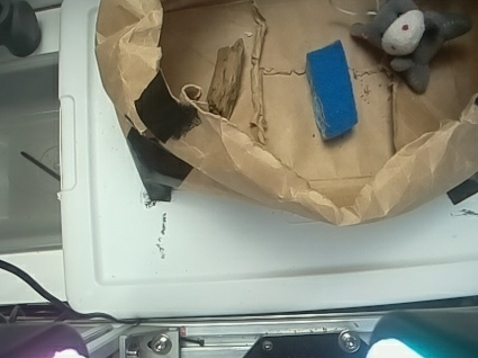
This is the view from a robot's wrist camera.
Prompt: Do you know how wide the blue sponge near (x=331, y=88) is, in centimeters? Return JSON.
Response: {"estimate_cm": 3.0}

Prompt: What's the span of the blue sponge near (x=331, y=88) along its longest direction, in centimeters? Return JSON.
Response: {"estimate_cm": 6.8}

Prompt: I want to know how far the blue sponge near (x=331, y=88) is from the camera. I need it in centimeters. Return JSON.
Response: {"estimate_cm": 27.1}

